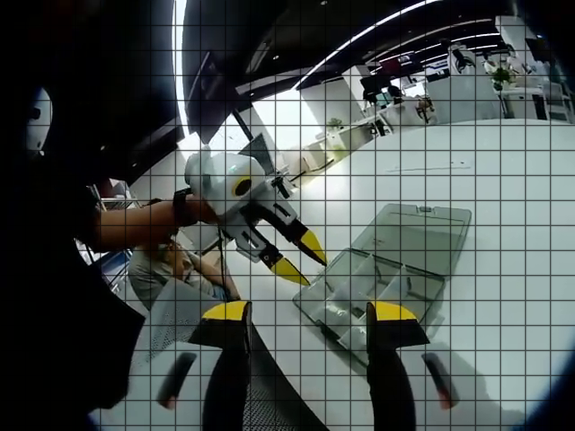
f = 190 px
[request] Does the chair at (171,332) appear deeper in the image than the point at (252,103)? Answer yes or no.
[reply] No
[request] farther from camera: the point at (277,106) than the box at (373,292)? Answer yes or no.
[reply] Yes
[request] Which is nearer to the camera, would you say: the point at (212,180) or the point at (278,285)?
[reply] point at (212,180)
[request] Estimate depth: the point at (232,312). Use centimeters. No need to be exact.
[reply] 9
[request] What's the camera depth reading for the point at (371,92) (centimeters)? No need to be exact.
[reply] 327
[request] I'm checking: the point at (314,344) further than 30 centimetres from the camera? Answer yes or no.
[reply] No
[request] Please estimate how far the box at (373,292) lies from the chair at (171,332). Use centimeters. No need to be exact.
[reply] 30
